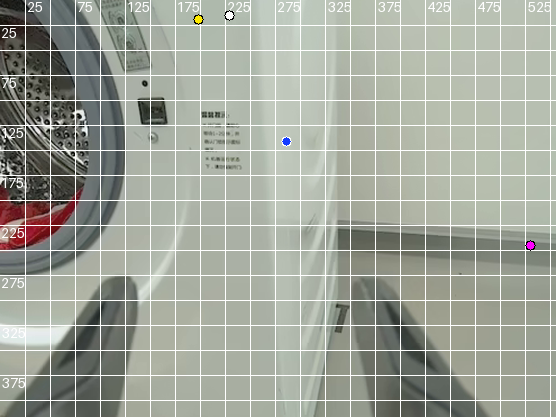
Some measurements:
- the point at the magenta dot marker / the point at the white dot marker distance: 35.8 inches
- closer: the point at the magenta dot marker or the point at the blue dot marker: the point at the blue dot marker
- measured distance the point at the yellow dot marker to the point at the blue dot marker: 4.8 inches
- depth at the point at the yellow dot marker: 15.8 inches
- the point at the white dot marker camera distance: 15.7 inches
